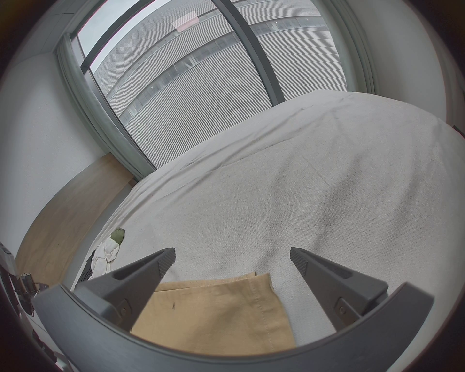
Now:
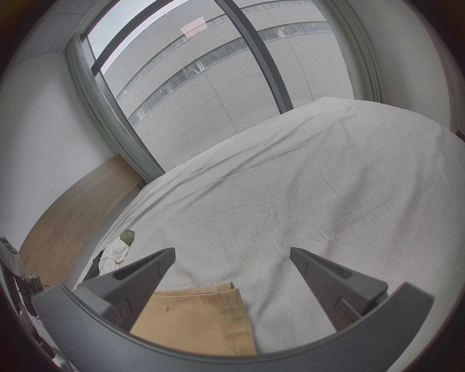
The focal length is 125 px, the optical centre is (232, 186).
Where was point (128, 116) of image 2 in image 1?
[120, 114]
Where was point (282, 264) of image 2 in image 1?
[266, 261]
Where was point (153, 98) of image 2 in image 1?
[143, 94]
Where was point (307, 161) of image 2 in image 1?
[296, 151]
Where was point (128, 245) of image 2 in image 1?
[119, 243]
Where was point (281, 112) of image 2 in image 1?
[273, 104]
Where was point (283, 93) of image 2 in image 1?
[275, 85]
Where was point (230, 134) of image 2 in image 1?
[221, 128]
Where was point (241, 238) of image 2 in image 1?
[225, 233]
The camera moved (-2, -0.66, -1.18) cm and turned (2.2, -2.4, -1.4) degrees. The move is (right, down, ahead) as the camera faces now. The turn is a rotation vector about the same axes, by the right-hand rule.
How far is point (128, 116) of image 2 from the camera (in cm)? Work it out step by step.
Match in image 1: (120, 114)
Lens distortion: too large to triangulate
Estimated depth ≈ 97.3 cm
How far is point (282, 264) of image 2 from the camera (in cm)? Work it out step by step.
Match in image 1: (266, 261)
Lens distortion: too large to triangulate
Estimated depth ≈ 13.5 cm
